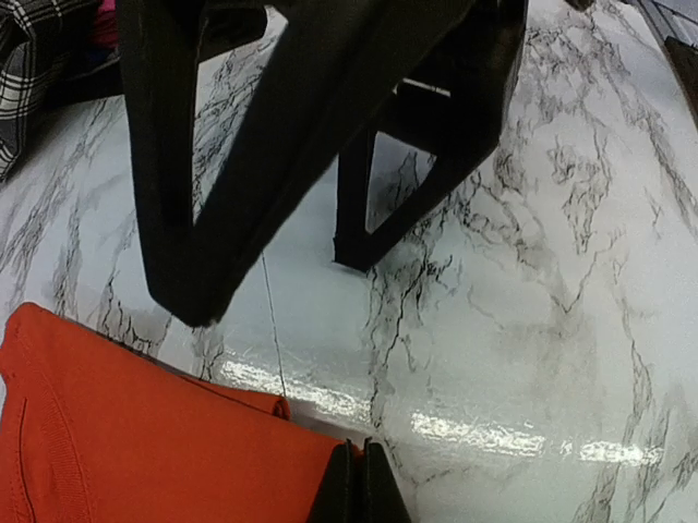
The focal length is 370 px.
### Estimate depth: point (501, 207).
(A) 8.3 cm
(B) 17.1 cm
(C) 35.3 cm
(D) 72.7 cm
B

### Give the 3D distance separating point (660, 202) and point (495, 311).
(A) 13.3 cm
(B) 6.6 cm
A

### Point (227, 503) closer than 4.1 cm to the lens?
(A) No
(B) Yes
A

